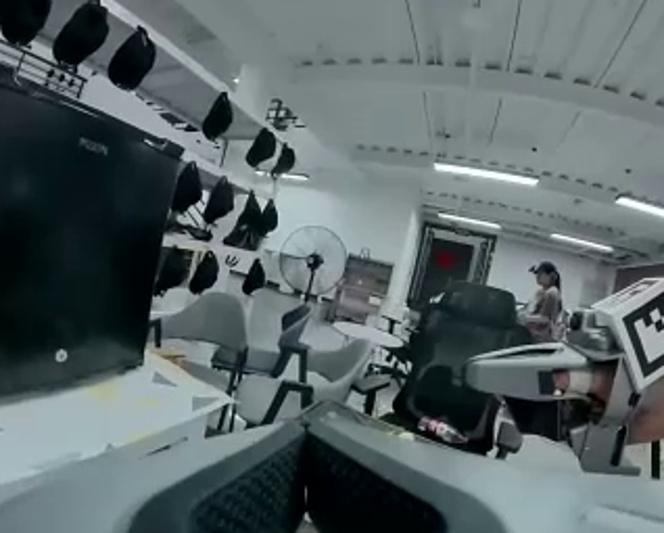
The distance from the camera to pixel <324, 44> comes out to 8.0 ft.
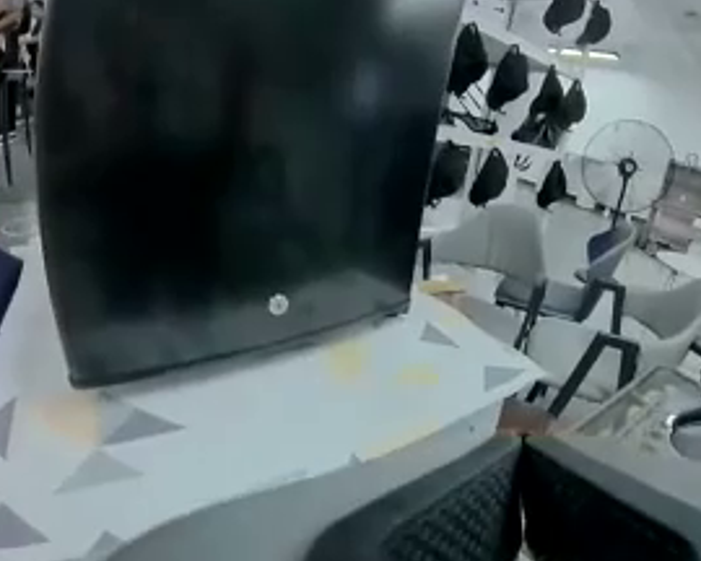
The distance from the camera to pixel <279, 393> comes out to 1.4 ft.
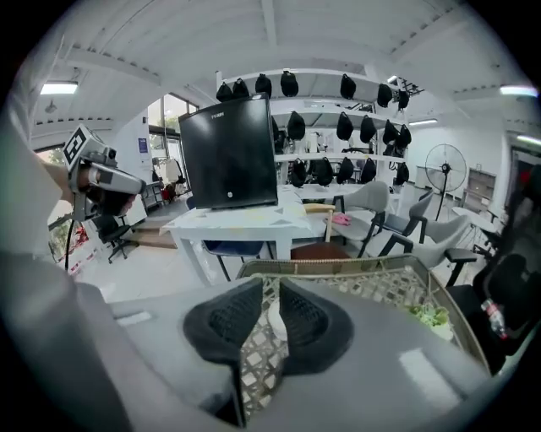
The distance from the camera to pixel <315, 183> comes out to 6.2 ft.
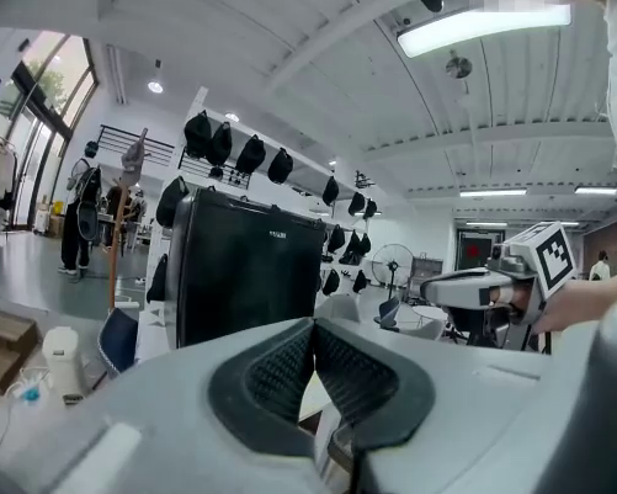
The distance from the camera to pixel <474, 245> comes out to 15.5 ft.
